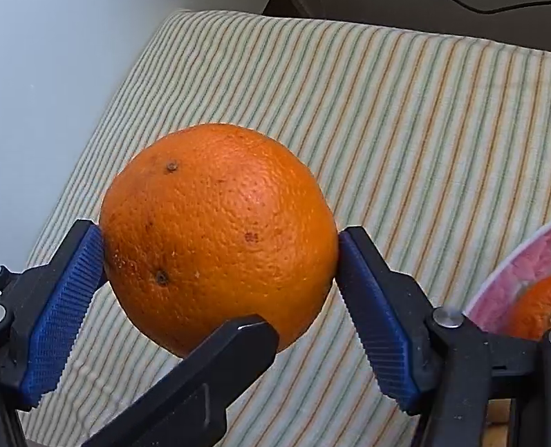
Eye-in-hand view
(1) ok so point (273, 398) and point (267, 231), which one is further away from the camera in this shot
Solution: point (273, 398)
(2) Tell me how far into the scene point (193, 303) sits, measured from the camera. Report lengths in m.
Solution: 0.100
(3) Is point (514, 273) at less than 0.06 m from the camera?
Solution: No.
